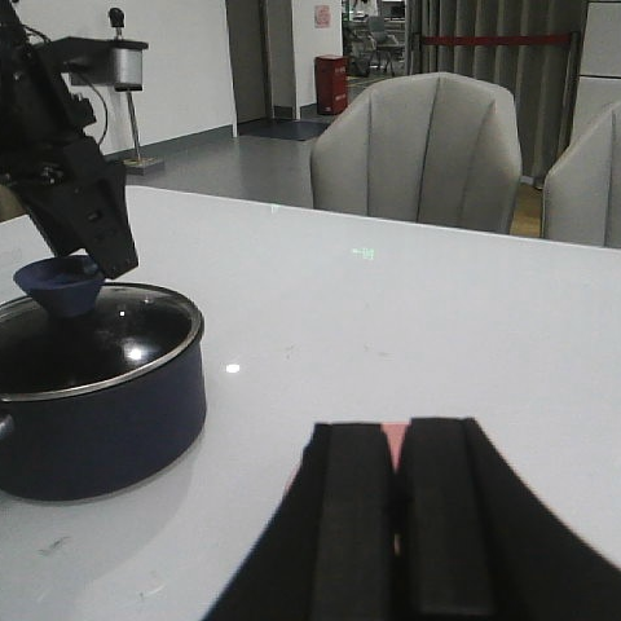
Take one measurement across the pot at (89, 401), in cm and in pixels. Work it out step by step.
Actual size ~ 12.6 cm
Edge pixels: (84, 313), (90, 495)
Size in the image = sqrt((90 - 84)**2 + (495 - 313)**2) = 182 px
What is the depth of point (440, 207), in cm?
144.5
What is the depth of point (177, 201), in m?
1.078
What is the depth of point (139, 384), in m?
0.402
